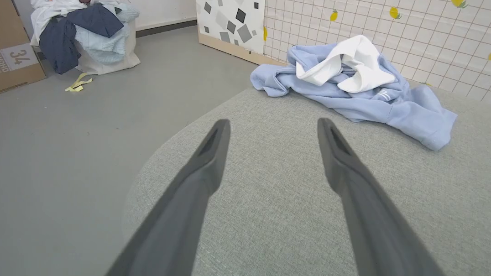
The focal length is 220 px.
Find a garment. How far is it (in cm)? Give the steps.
Location: (57, 42)
Edge pixels: (53, 17), (64, 72)
Apparent span = √((64 - 53)² + (72 - 17)²) = 56 px
True span ≈ 24.6 cm
Depth = focal length × true span / apparent span = 220 × 24.6 / 56 = 96.6 cm
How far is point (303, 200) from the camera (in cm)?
22.5
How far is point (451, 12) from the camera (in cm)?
73.9
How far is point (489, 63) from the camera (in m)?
0.74
